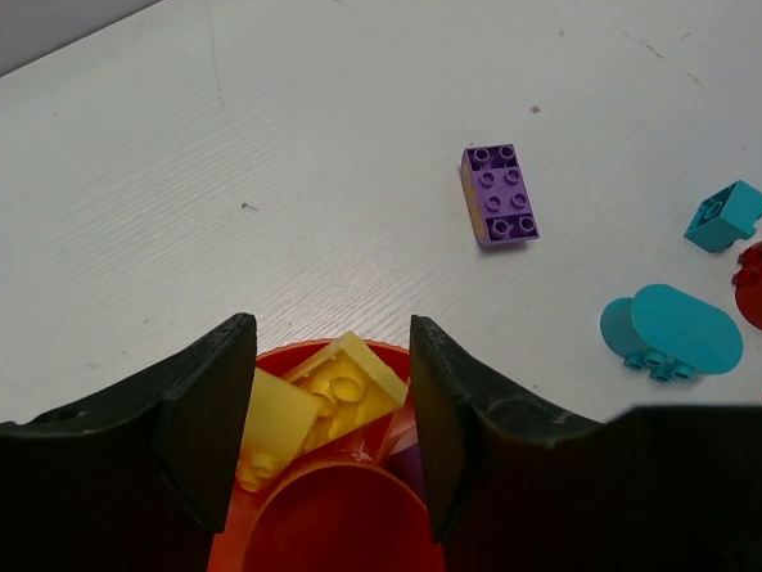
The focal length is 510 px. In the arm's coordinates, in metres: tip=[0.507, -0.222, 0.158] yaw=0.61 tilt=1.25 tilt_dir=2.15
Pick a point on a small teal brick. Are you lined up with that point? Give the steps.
Small teal brick: at (725, 216)
Going straight down, the gripper lands at: (327, 350)
Gap right in the picture ~ 0.235 m
Gap up in the picture ~ 0.097 m
Picture right, in the arm's axes = (cos(yaw), sin(yaw)) = (cos(0.61), sin(0.61)) = (0.820, 0.573)
Picture up, in the arm's axes = (-sin(yaw), cos(yaw)) = (-0.573, 0.820)
Move = gap right * picture right + gap up * picture up = 0.235 * (0.820, 0.573) + 0.097 * (-0.573, 0.820) = (0.137, 0.214) m
Goal = tip + move = (0.507, -0.222) + (0.137, 0.214) = (0.644, -0.008) m
Distance to move = sqrt(0.137**2 + 0.214**2) = 0.254 m
Lined up (within 0.02 m)? 0.254 >= 0.02, so no
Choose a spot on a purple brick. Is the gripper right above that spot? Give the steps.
Purple brick: at (500, 196)
Going straight down, the gripper lands at: (327, 350)
Gap right in the picture ~ 0.103 m
Gap up in the picture ~ 0.111 m
Picture right, in the arm's axes = (cos(yaw), sin(yaw)) = (cos(0.61), sin(0.61)) = (0.820, 0.573)
Picture up, in the arm's axes = (-sin(yaw), cos(yaw)) = (-0.573, 0.820)
Move = gap right * picture right + gap up * picture up = 0.103 * (0.820, 0.573) + 0.111 * (-0.573, 0.820) = (0.021, 0.150) m
Goal = tip + move = (0.507, -0.222) + (0.021, 0.150) = (0.528, -0.072) m
Distance to move = sqrt(0.021**2 + 0.150**2) = 0.151 m
Lined up (within 0.02 m)? 0.151 >= 0.02, so no
